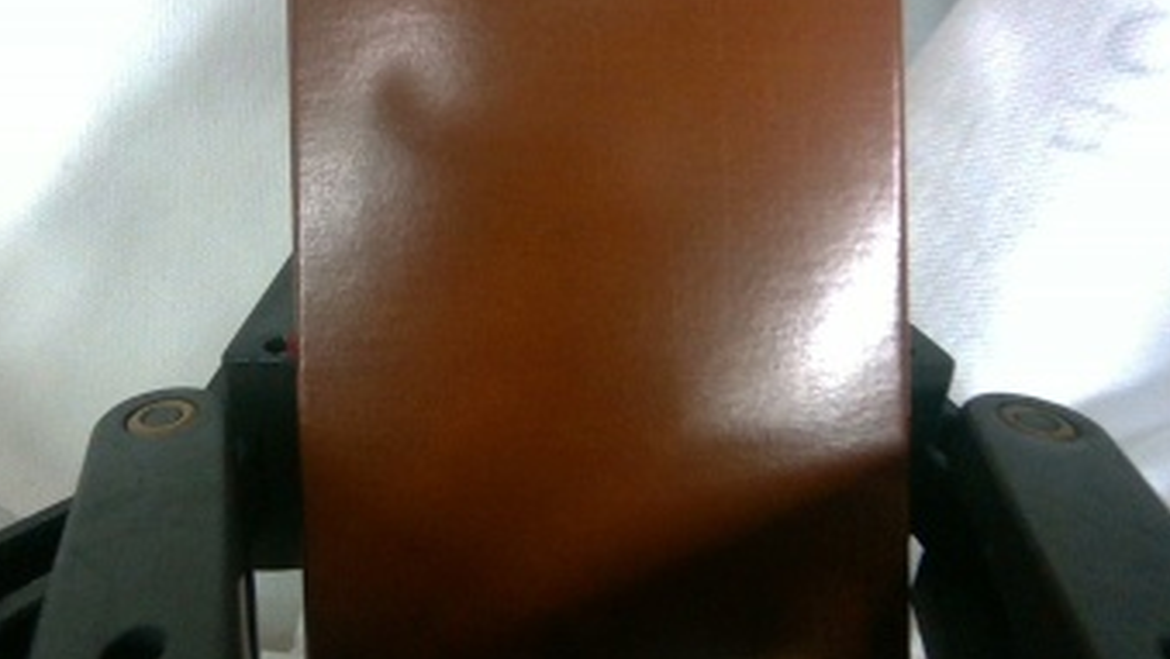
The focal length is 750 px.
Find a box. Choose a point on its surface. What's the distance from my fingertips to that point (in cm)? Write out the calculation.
Where the fingertips would meet: at (547, 312), depth: about 11.4 cm
Box: at (598, 263), depth: about 7.0 cm
Ahead = object depth - fingertip depth = 7.0 - 11.4 = -4.4 cm
Right of the fingertips: about 0.1 cm
Down from the fingertips: about -0.7 cm
Total distance = sqrt(ahead^2 + right^2 + down^2) = sqrt((-4.4)^2 + 0.1^2 + (-0.7)^2) = 4.5 cm
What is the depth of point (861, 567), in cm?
7.0
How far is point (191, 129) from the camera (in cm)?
13.3
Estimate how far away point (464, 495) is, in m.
0.071
